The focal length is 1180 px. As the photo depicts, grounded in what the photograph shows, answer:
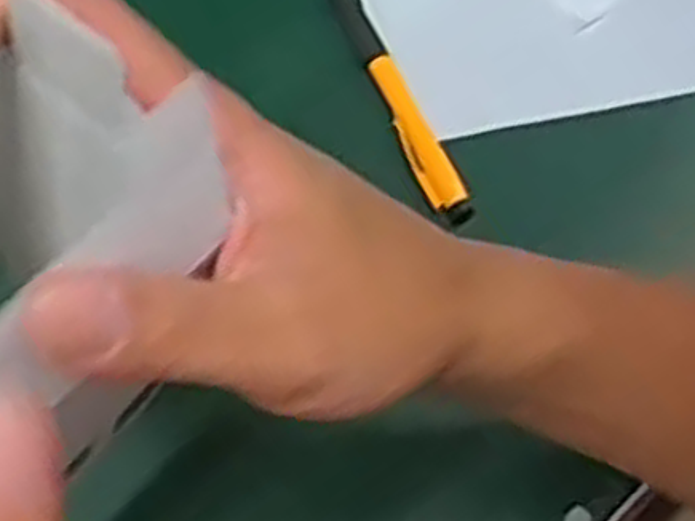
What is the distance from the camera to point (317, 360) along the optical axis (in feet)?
0.76

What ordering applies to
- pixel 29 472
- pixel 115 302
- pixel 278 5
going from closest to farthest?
pixel 29 472 < pixel 115 302 < pixel 278 5

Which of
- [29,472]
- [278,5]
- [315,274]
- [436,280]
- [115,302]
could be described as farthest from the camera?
[278,5]

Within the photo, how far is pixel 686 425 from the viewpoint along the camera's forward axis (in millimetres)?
325

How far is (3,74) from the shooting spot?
9.32 inches

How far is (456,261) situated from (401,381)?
0.116 feet

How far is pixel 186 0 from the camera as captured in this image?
47.9cm

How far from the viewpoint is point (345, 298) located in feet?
0.79

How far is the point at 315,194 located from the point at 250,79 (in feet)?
0.76

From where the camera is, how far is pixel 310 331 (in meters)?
0.23

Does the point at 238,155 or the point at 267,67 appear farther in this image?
the point at 267,67

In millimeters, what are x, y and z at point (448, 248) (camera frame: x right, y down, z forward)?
(23, -3, 269)

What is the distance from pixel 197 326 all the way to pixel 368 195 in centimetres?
6.3

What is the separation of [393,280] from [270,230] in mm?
30

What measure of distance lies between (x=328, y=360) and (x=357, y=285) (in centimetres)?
1.9

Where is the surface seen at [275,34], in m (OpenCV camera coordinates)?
(-0.029, -0.091, 0.470)

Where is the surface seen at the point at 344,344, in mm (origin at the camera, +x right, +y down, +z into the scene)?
(-1, 17, 238)

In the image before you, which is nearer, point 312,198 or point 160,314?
point 160,314

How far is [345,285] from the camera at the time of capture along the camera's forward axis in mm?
243

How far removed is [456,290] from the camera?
26.3 centimetres

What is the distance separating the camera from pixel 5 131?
0.24 meters

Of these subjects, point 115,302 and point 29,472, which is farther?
point 115,302

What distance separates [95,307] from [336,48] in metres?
0.28
